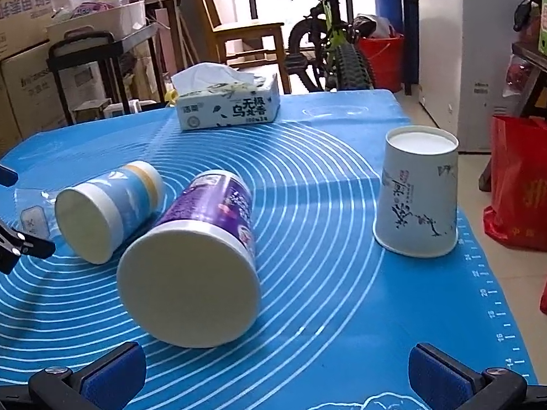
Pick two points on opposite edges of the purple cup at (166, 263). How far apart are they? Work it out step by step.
Physical span ~ 7.4 cm
Edge pixels: (117, 268), (253, 255)
Span in the image = sqrt((253 - 117)**2 + (268 - 255)**2) = 137 px
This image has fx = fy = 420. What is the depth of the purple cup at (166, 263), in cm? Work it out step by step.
Distance from the camera = focal length * physical span / span in the image = 420 * 7.4 / 137 = 22.7 cm
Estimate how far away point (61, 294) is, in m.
0.295
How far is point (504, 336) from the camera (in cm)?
22.0
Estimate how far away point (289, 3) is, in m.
2.581
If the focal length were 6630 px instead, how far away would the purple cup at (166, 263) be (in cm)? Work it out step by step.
Distance from the camera = focal length * physical span / span in the image = 6630 * 7.4 / 137 = 358.1 cm
